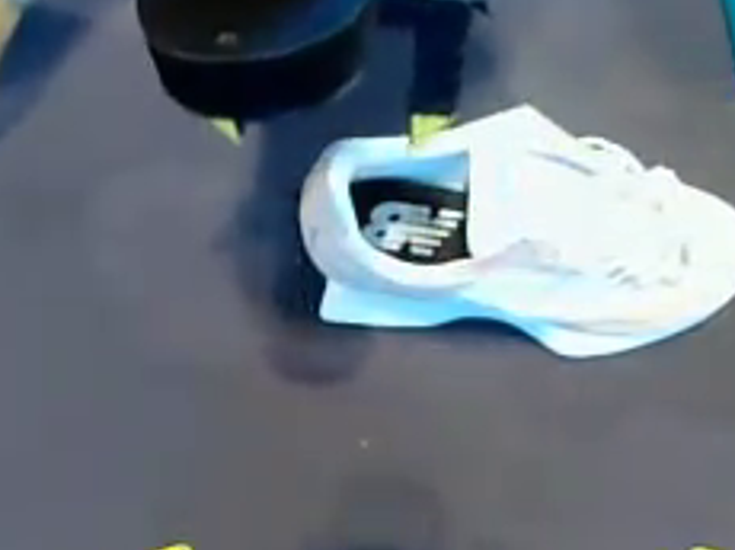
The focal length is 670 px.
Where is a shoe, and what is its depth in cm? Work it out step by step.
Pixel: (522, 225)
Edge pixels: (515, 326), (545, 117)
Apparent size = √((545 − 515)² + (326 − 117)²) = 211 px
True size ≈ 12.1 cm
Distance = focal length × true size ÷ apparent size = 670 × 12.1 ÷ 211 = 38.4 cm
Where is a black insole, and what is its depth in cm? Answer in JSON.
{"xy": [417, 219], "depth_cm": 39.9}
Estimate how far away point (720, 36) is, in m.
0.520
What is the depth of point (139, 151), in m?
0.450
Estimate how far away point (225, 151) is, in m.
0.454
